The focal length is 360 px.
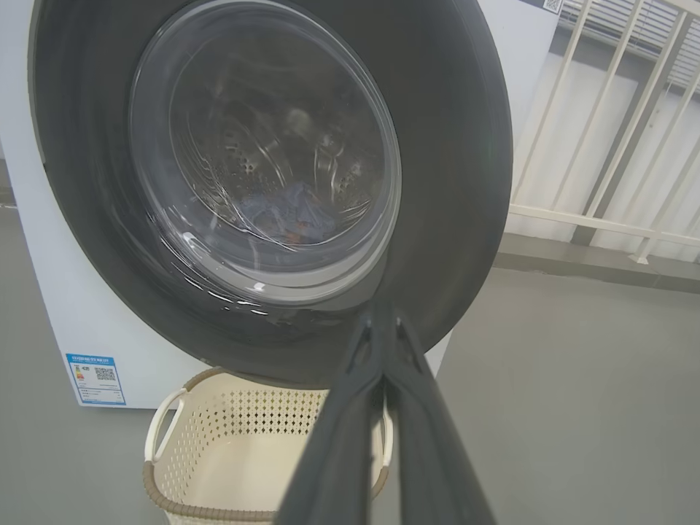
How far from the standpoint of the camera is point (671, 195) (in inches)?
54.61

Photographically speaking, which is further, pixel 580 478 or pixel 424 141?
pixel 580 478

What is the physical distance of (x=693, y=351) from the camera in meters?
1.020

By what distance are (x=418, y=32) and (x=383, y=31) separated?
0.031 metres

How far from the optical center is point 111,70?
1.156 ft

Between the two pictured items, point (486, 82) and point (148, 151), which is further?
point (148, 151)

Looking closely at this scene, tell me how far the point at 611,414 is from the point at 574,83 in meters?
1.141

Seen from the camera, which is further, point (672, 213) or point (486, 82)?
point (672, 213)

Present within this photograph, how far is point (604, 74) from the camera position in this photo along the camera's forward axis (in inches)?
46.90

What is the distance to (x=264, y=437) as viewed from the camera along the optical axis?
603 mm

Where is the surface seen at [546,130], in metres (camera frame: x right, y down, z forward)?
(0.756, -0.507, 1.277)

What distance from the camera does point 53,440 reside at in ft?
1.854

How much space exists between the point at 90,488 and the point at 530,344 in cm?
95.8

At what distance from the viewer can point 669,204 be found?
139.6 centimetres

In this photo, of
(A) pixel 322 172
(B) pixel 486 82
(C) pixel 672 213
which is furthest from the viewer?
(C) pixel 672 213

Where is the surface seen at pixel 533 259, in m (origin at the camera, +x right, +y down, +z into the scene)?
(0.780, -0.010, 1.435)

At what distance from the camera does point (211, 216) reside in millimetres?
492

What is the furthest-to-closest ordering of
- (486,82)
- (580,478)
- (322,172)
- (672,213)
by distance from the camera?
(672,213)
(580,478)
(322,172)
(486,82)

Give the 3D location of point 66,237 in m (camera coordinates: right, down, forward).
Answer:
(-0.335, -0.030, 0.454)

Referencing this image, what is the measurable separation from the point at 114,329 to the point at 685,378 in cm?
133.9

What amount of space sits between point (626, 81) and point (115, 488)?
1.843 metres

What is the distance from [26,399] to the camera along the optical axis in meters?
0.618

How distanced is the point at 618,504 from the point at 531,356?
0.382 metres
